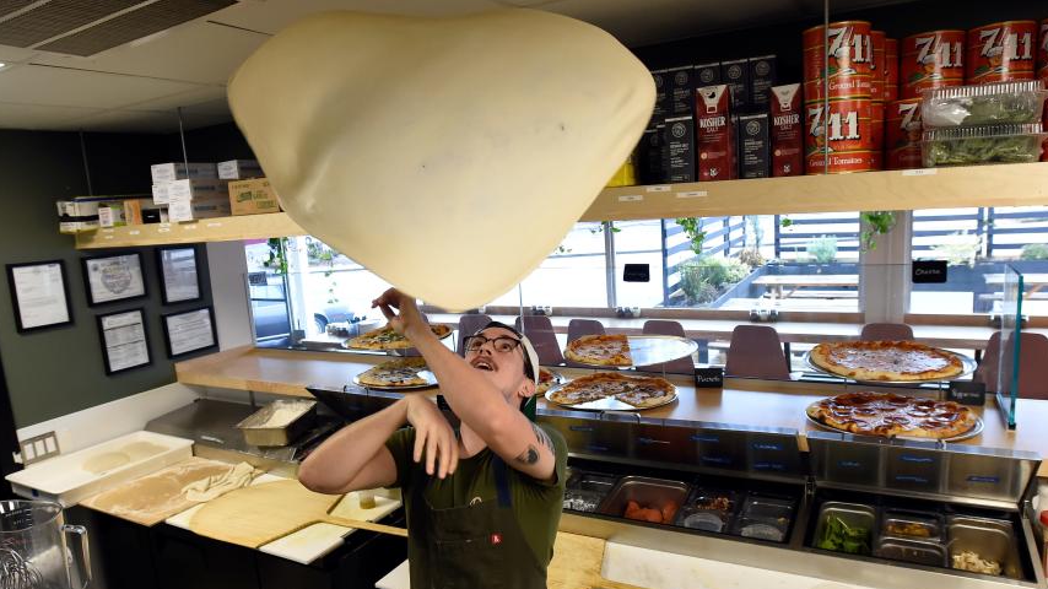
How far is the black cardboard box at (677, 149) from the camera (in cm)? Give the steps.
Opposite edges: (677, 116), (680, 182)
Physical size ≈ 20.4 cm
Size in the image = sqrt((680 - 677)^2 + (182 - 116)^2) = 66 px
Focal length ≈ 730 px
Distance = focal length * physical size / size in the image = 730 * 20.4 / 66 = 225.6 cm
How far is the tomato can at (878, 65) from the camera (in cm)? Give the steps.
Opposite edges: (878, 30), (878, 99)
Physical size ≈ 19.3 cm
Size in the image = 99 - 30 = 69 px
Distance = focal length * physical size / size in the image = 730 * 19.3 / 69 = 204.2 cm
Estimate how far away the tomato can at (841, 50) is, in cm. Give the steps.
Opposite edges: (802, 50), (872, 50)
Physical size ≈ 19.2 cm
Size in the image = 872 - 802 = 70 px
Distance = focal length * physical size / size in the image = 730 * 19.2 / 70 = 200.2 cm
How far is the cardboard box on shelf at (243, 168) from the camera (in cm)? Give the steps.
Opposite edges: (217, 170), (262, 169)
Physical size ≈ 19.8 cm
Size in the image = sqrt((262 - 217)^2 + (170 - 169)^2) = 45 px
Distance = focal length * physical size / size in the image = 730 * 19.8 / 45 = 321.2 cm
